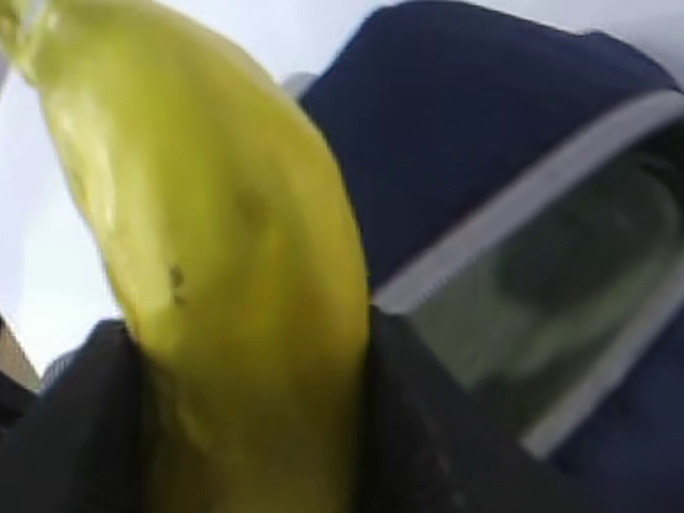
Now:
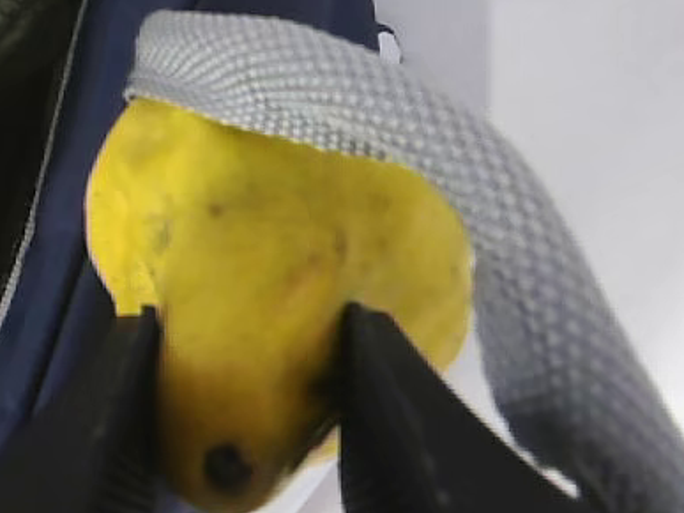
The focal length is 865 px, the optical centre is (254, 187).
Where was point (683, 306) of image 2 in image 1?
out of view
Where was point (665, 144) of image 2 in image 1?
out of view
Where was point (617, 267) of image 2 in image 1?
out of view
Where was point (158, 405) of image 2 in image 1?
on the gripper
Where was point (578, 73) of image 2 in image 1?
out of view
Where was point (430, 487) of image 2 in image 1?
on the gripper
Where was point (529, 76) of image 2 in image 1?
out of view
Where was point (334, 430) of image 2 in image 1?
on the gripper
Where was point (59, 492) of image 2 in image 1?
on the gripper
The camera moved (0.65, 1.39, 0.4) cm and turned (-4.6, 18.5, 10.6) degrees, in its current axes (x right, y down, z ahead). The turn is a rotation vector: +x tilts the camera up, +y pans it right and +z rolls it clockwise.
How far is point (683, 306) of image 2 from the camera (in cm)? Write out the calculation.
In image 1: out of view, so can't triangulate
Estimated depth ≈ 29.0 cm
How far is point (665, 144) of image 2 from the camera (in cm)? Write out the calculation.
In image 1: out of view, so can't triangulate
Estimated depth ≈ 29.3 cm
